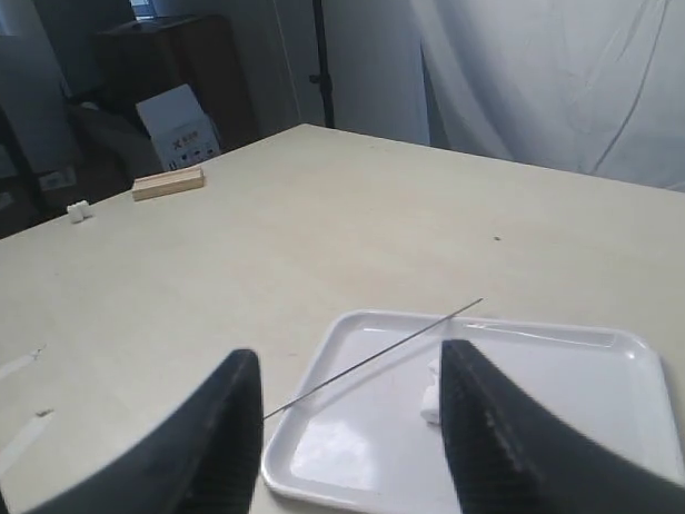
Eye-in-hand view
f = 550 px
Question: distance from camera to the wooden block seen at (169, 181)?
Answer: 91.5 centimeters

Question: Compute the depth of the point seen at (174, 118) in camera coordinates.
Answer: 175.4 centimeters

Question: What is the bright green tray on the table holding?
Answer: The tray is white; it holds a small white scrap.

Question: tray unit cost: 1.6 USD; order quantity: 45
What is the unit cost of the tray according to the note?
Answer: The tray's unit cost is 1.6 USD.

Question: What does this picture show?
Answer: Two dark gripper fingers are held over a pale table where a thin stick lies across a shallow white tray with a small white scrap in it.

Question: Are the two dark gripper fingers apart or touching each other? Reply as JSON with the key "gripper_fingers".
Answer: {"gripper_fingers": "apart"}

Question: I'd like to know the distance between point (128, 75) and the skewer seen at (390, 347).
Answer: 192.4 centimeters

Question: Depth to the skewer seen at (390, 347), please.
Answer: 47.6 centimeters

